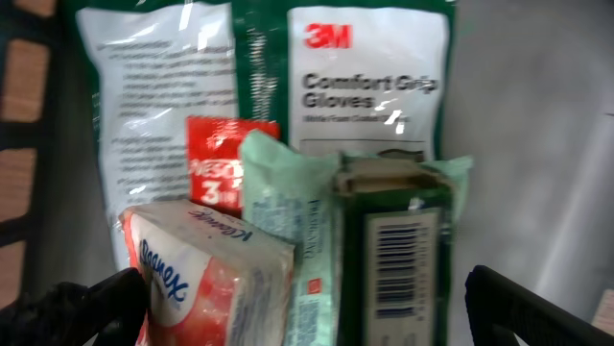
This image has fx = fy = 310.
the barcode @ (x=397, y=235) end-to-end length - 2.3 cm.
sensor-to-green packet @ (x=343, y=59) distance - 11.3 cm.
